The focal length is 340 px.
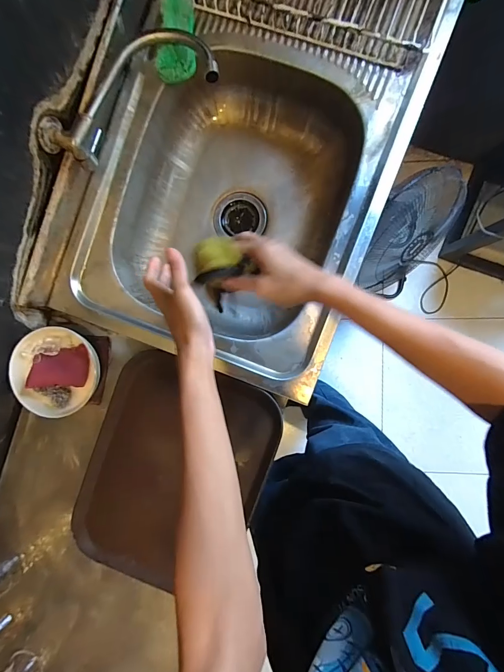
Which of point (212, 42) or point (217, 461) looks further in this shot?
point (212, 42)

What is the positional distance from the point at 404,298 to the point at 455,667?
4.136 ft

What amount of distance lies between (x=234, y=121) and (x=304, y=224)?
0.256 meters

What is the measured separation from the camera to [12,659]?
0.638m

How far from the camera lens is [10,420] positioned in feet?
2.020

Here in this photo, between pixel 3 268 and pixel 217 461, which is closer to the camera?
pixel 217 461

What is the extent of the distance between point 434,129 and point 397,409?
105.0 cm

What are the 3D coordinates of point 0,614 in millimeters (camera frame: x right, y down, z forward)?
(-478, 529, 639)

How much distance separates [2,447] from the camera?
2.046ft

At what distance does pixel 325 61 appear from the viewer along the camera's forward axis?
551 millimetres

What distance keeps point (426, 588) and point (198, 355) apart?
28.1 centimetres

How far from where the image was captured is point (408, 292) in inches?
51.25

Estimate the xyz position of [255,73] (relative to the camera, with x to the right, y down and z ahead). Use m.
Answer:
(0.006, -0.486, 0.623)

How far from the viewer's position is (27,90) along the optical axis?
0.431m

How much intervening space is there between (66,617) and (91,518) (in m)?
0.332

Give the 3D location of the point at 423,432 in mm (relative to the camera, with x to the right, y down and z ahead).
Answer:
(630, 355, 1232)

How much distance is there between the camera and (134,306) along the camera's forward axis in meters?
0.616

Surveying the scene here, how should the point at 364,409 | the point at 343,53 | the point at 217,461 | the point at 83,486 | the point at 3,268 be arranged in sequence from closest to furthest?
the point at 217,461 < the point at 3,268 < the point at 343,53 < the point at 83,486 < the point at 364,409

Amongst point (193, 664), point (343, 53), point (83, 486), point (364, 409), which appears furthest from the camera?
point (364, 409)

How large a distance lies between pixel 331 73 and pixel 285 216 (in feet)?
0.785

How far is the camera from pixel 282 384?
1.908 feet

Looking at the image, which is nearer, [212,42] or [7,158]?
[7,158]

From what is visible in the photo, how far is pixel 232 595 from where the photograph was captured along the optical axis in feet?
0.897
